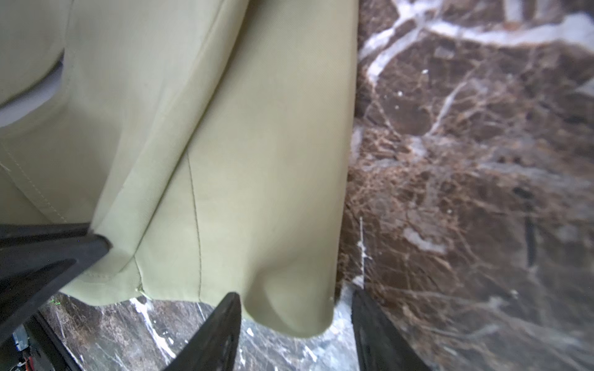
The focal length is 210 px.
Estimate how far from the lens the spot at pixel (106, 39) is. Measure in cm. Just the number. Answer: 13.1
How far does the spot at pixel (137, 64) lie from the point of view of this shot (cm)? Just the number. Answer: 12.0
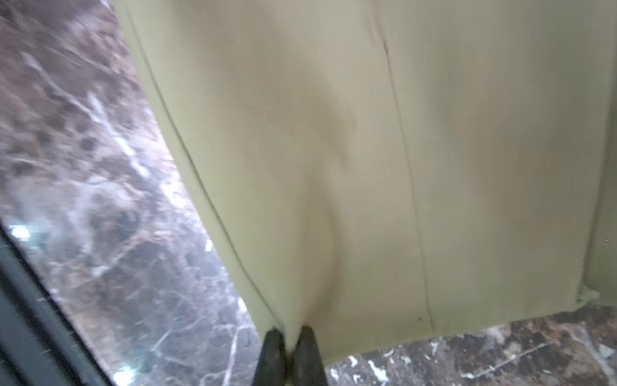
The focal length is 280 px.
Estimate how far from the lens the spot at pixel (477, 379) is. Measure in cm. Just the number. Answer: 14.8
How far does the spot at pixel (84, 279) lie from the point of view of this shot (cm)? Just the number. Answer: 14.5
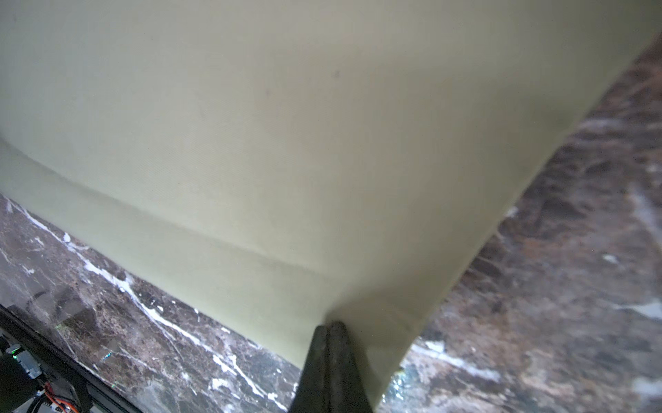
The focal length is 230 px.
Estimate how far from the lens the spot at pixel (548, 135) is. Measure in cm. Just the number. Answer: 6.5
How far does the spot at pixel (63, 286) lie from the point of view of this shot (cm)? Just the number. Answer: 21.9
